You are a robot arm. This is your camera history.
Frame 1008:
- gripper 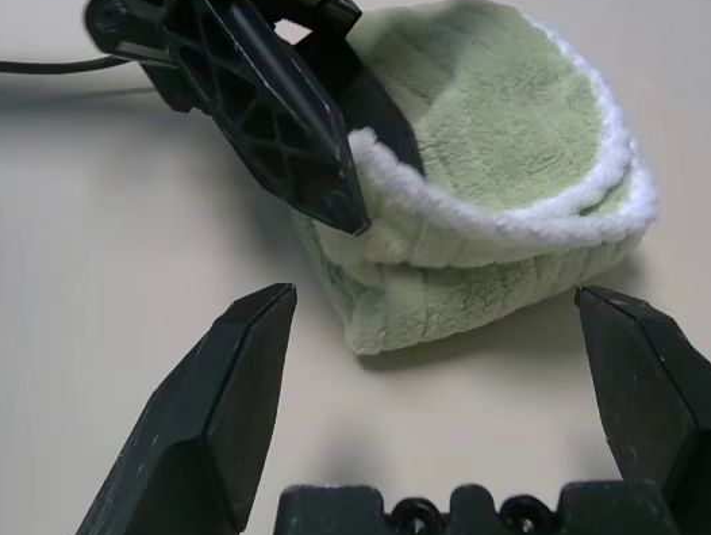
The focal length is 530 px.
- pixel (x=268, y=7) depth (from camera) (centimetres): 17.8
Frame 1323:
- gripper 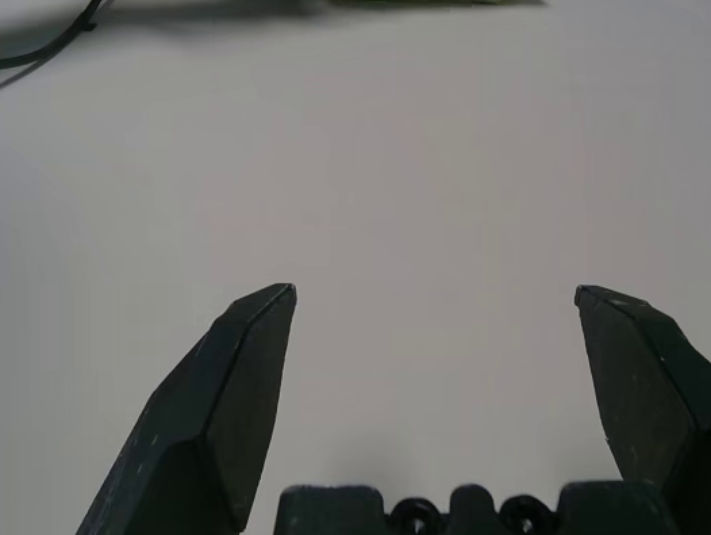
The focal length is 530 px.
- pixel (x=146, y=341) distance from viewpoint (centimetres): 18.4
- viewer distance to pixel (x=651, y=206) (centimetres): 23.8
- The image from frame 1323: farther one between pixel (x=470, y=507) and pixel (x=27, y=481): pixel (x=27, y=481)
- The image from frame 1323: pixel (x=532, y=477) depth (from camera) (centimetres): 16.2
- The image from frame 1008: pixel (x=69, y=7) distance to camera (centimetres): 33.9
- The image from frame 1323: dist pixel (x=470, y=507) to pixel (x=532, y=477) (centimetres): 11.3
